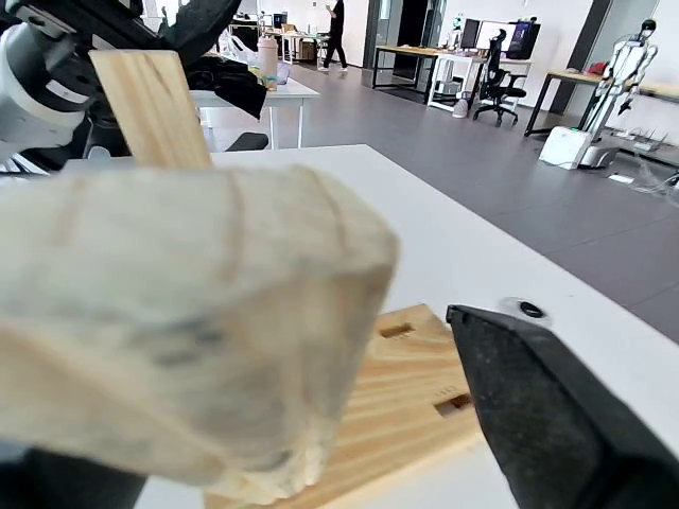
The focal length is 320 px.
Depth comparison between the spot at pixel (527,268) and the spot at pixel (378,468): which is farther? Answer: spot at pixel (527,268)
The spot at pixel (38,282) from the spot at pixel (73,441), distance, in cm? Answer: 2.8
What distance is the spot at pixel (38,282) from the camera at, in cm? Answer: 5.6
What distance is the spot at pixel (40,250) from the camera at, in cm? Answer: 6.1
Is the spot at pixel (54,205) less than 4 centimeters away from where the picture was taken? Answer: No.
